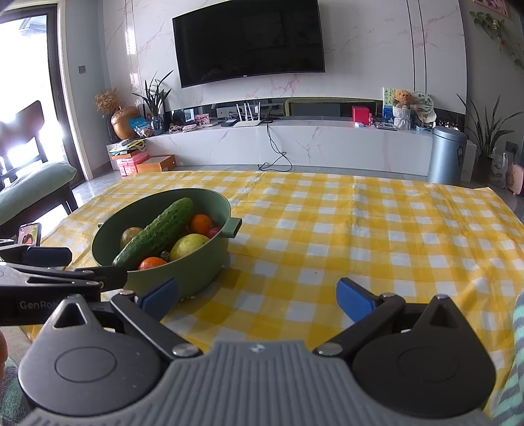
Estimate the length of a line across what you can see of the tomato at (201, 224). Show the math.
Actual size ~ 3.1 cm
Edges: (190, 222), (211, 226)
Apparent size = sqrt((211 - 190)**2 + (226 - 222)**2) = 21 px
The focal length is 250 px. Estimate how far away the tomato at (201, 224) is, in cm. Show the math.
Distance from the camera = focal length * actual size / apparent size = 250 * 3.1 / 21 = 36.9 cm
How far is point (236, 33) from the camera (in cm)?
146.1
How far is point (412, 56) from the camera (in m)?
1.230
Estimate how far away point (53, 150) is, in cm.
188.7
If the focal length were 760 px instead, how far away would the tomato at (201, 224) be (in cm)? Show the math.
Distance from the camera = focal length * actual size / apparent size = 760 * 3.1 / 21 = 112.2 cm
